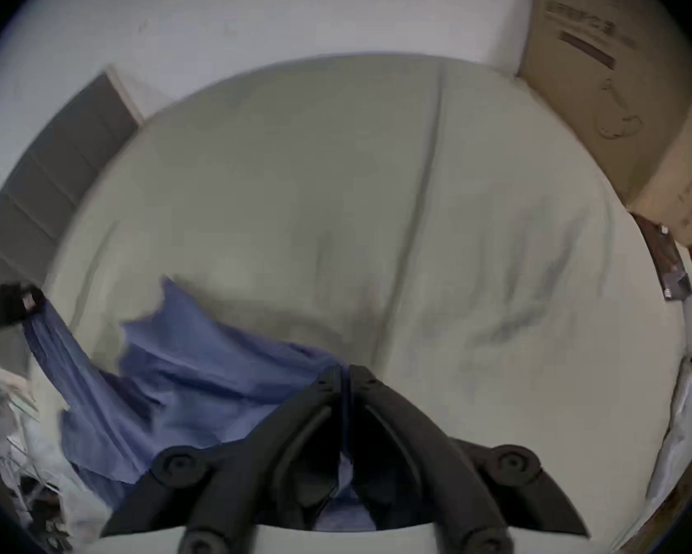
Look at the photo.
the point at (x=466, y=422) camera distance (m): 0.131
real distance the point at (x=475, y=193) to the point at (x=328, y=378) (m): 0.224
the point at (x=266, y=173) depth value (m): 0.257
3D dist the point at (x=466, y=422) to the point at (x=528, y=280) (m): 0.130
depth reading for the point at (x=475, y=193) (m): 0.209
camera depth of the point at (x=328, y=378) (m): 0.095
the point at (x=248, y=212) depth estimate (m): 0.233
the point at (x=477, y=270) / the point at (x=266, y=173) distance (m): 0.252
